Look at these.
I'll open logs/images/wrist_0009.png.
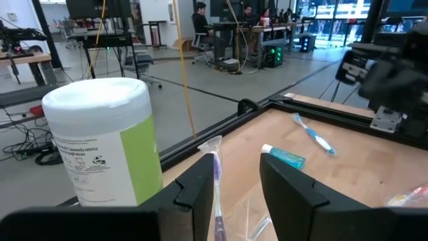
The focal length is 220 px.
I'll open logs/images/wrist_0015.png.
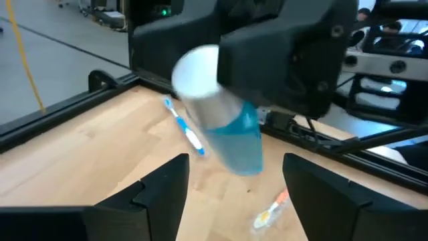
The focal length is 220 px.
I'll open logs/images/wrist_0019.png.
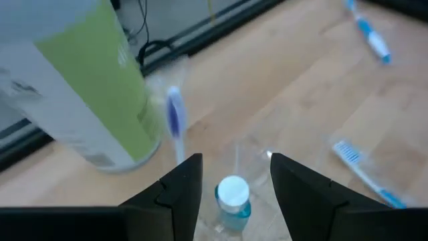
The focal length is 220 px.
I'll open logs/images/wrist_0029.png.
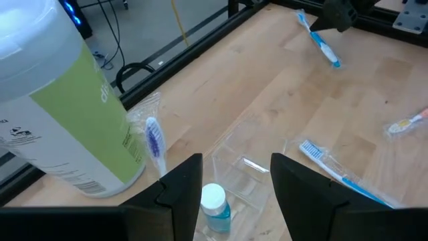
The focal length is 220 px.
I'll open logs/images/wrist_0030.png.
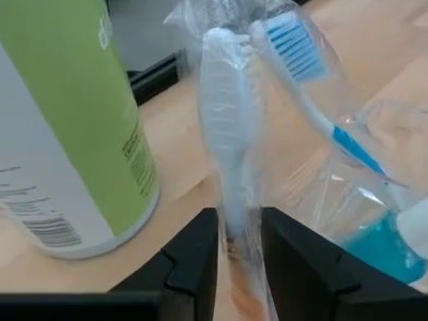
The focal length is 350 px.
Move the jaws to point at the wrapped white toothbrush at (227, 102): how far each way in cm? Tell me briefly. 0.3 centimeters left and 3.6 centimeters up, roughly.
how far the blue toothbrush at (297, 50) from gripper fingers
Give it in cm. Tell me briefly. 6.0 centimeters away.
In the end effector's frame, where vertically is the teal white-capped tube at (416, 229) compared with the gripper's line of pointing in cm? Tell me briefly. Offset is 2.1 centimeters down.
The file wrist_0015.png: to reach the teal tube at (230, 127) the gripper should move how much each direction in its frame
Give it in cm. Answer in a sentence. The fingertips need to go 0.4 centimeters left, 2.5 centimeters up and 1.9 centimeters back.
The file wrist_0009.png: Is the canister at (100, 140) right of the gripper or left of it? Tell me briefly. left
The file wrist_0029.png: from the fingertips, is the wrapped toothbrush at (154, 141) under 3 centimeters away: no
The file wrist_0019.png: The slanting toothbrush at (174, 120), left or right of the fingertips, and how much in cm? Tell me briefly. It comes to 3.5 centimeters left.
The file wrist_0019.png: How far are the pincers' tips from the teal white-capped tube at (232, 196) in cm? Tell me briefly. My estimate: 5.8 centimeters.
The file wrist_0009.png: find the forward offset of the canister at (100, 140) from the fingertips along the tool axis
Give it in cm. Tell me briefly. Close to 9.4 centimeters.
